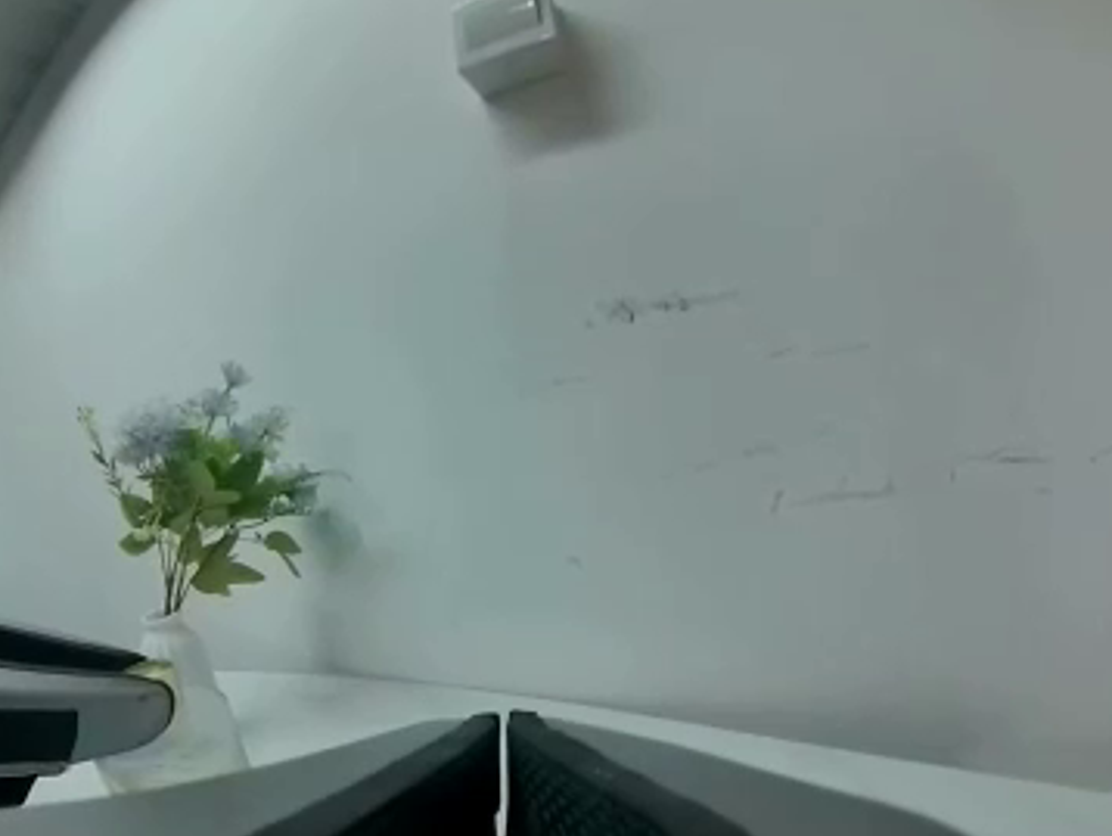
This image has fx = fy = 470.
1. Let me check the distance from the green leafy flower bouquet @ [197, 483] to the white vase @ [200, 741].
about 8.6 inches
